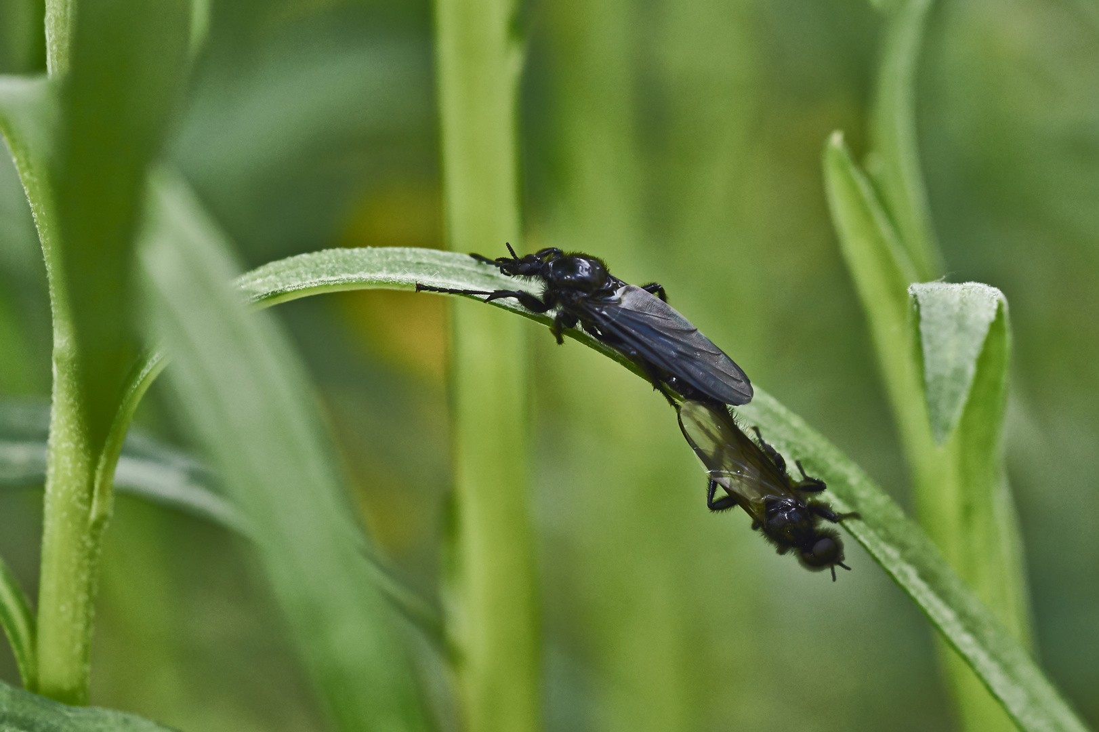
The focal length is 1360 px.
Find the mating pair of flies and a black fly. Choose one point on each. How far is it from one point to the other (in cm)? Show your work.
Mating pair of flies: at (683, 389), depth ≈ 4.3 cm
Black fly: at (620, 323), depth ≈ 4.6 cm
Difference across the image ≈ 0.3 cm
Depth difference = 4.6 - 4.3 = 0.3 cm
Straight-line distance = sqrt(difference across the image^2 + depth difference^2) = sqrt(0.3^2 + 0.3^2) = 0.4 cm
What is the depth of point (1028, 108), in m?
0.059
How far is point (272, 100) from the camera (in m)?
0.057
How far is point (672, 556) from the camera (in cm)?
5.4
